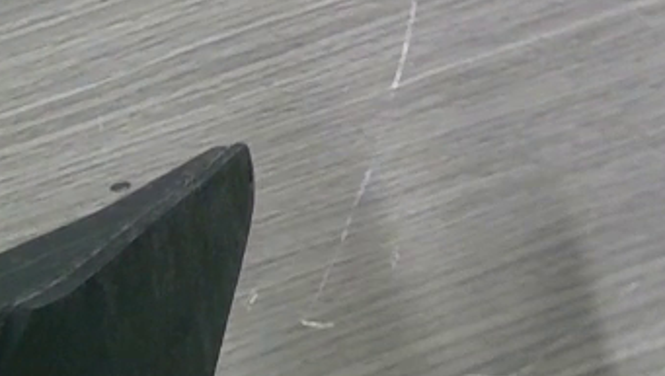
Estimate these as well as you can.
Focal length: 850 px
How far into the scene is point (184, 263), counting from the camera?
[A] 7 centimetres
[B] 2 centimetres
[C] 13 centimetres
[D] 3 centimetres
[C] 13 centimetres
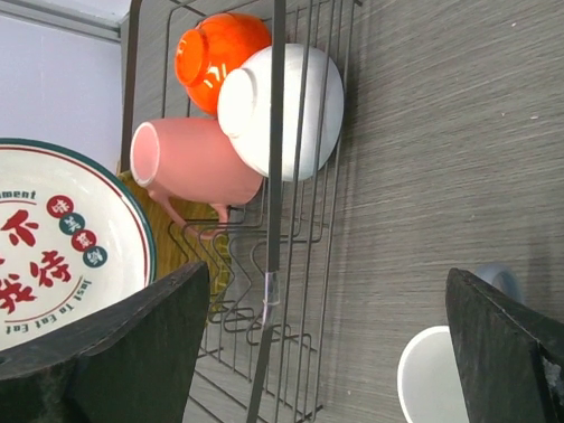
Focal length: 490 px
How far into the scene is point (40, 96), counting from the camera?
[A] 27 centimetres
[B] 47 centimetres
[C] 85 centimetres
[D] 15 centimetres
[C] 85 centimetres
